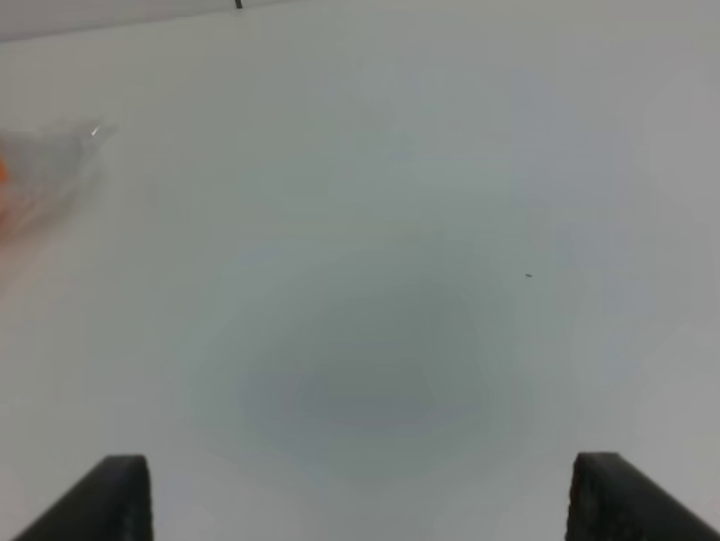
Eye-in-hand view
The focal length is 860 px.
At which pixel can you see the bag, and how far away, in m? 43,179, 0.56 meters
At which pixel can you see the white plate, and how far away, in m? I don't see any white plate in this image.
